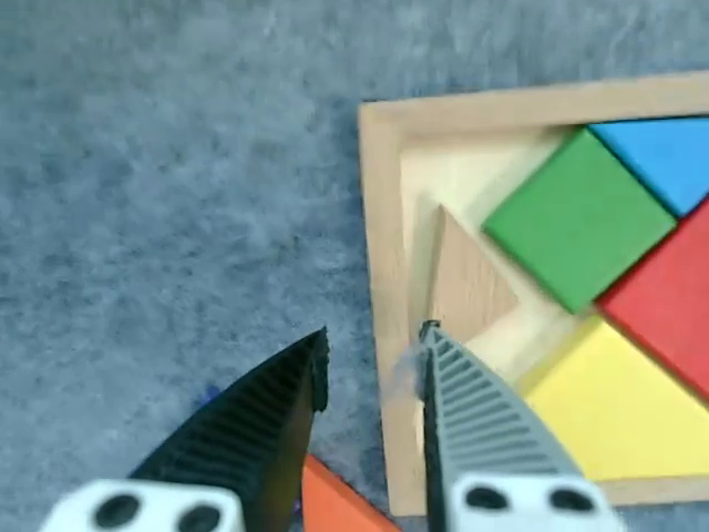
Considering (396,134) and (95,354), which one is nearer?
(396,134)

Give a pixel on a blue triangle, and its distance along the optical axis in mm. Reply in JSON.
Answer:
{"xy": [665, 149], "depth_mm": 127}

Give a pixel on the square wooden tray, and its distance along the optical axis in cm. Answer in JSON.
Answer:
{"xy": [380, 223], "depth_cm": 13.6}

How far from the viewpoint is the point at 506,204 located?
132 millimetres

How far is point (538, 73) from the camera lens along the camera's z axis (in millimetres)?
135

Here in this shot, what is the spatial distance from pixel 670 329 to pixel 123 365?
157mm

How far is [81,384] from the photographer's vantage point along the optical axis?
0.156m

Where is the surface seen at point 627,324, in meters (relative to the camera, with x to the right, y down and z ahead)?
(0.073, 0.015, 0.134)

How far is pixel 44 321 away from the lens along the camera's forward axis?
6.06 inches

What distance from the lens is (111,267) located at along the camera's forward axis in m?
0.150

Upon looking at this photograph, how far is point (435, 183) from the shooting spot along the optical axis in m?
0.138

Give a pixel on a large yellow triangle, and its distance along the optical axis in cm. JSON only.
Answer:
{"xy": [605, 415], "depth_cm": 14.0}

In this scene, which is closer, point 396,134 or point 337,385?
point 396,134

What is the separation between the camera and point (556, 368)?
138 millimetres

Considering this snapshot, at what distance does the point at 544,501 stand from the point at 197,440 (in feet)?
0.191

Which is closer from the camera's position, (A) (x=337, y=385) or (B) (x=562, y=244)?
(B) (x=562, y=244)

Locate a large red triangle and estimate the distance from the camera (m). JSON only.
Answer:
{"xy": [665, 306], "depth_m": 0.133}

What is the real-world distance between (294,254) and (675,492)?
0.129 m

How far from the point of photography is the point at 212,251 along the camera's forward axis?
5.82 inches

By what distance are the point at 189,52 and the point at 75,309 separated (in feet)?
0.273

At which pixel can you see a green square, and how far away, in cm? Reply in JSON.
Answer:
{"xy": [579, 216], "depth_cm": 13.1}

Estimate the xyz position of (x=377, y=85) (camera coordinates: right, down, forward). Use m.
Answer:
(0.007, -0.050, 0.138)

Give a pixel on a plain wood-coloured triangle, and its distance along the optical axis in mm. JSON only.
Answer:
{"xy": [466, 289], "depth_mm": 143}
